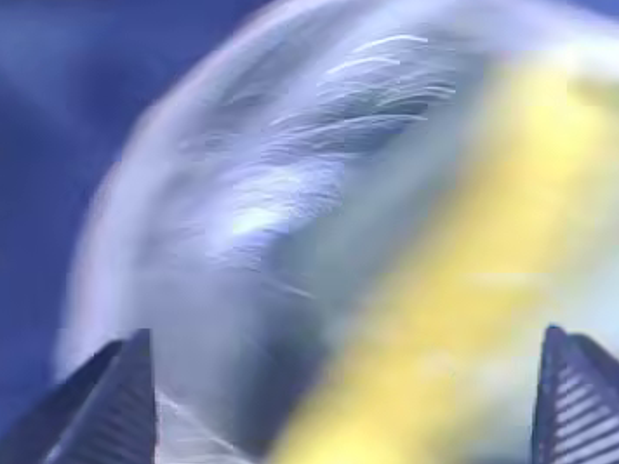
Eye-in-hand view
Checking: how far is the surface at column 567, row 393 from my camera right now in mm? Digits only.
104

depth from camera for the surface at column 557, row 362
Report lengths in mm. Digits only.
108

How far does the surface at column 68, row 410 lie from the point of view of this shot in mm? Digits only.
96

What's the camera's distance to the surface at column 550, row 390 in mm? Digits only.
111

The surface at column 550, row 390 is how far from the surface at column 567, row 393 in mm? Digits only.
7

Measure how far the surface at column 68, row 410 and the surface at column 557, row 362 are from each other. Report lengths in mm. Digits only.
59

